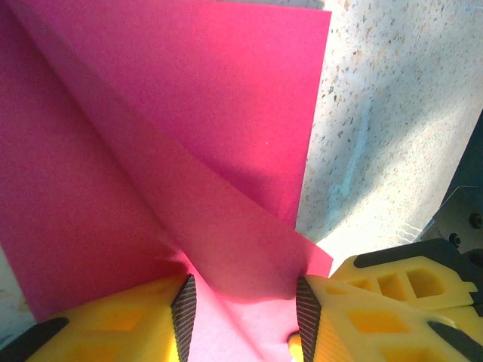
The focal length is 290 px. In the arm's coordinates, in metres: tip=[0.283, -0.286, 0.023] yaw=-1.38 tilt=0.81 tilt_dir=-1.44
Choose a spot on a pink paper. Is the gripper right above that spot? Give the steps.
Pink paper: pixel (249, 256)
Going straight down, the gripper lands at: (239, 284)
Gap right in the image ~ 0.003 m
Gap up in the image ~ 0.011 m
Image right, in the arm's axes = (cos(yaw), sin(yaw)) = (cos(-1.38), sin(-1.38)) = (0.190, -0.982)
Image up, in the arm's axes = (-sin(yaw), cos(yaw)) = (0.982, 0.190)
Move = gap right * image right + gap up * image up = 0.003 * (0.190, -0.982) + 0.011 * (0.982, 0.190) = (0.011, -0.001) m
Target = tip + move = (0.283, -0.286) + (0.011, -0.001) = (0.294, -0.287) m
Distance to move = sqrt(0.011**2 + (-0.001)**2) = 0.011 m
Lined up (within 0.02 m)? 0.011 < 0.02, so yes
